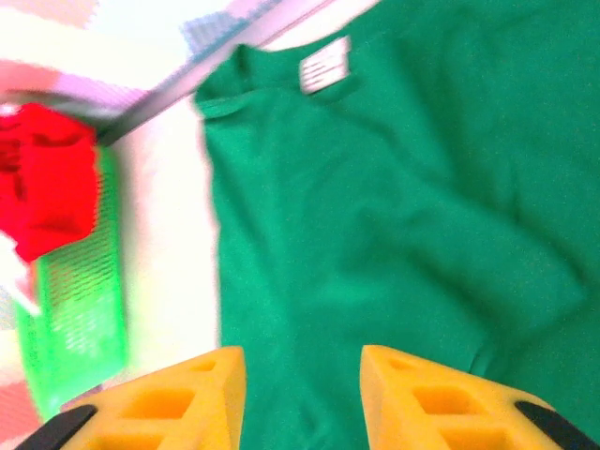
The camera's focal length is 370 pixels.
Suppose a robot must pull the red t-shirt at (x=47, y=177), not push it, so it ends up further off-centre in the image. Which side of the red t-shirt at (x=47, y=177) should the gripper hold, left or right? left
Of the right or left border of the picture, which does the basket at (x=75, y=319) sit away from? right
